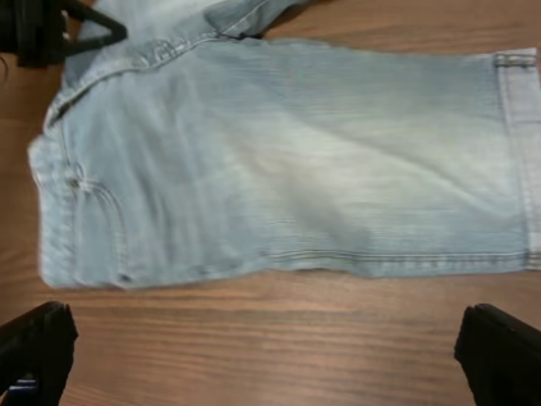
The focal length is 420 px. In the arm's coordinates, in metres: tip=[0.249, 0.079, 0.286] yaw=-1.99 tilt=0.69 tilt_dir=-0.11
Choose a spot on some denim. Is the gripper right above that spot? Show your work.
Denim: at (242, 155)
Where the gripper would land: (348, 284)
Offset right in the image ≈ -0.098 m
Offset up in the image ≈ 0.122 m
Image right, in the arm's axes = (cos(yaw), sin(yaw)) = (cos(-1.99), sin(-1.99)) = (-0.407, -0.913)
Image up, in the arm's axes = (-sin(yaw), cos(yaw)) = (0.913, -0.407)
Move = offset right × image right + offset up × image up = -0.098 × (-0.407, -0.913) + 0.122 × (0.913, -0.407) = (0.151, 0.040) m
New position = tip + move = (0.249, 0.079) + (0.151, 0.040) = (0.400, 0.119) m
Distance to move = √(0.151² + 0.040²) = 0.156 m
Lined up (within 0.02 m)? 0.156 ≥ 0.02, so no
